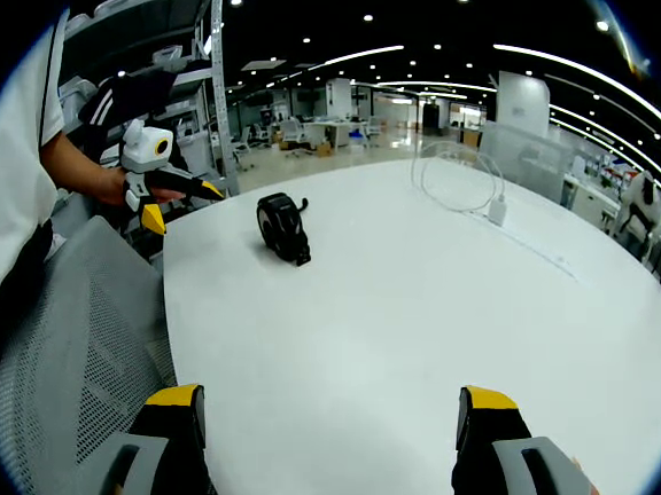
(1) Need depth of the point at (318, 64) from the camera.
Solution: 431.9 cm
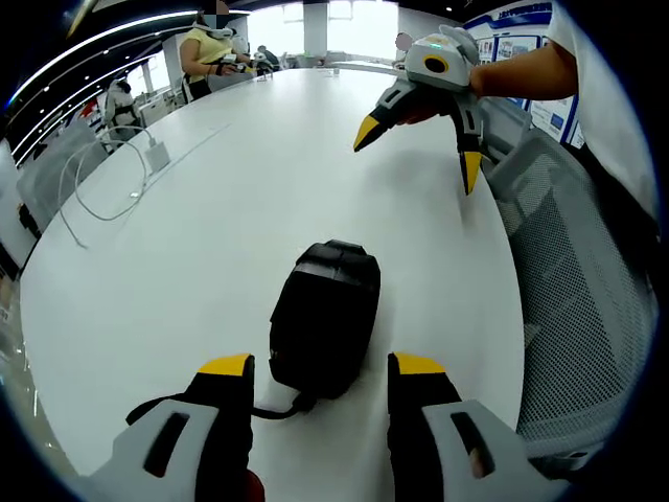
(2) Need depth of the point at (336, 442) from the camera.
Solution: 11.1 cm
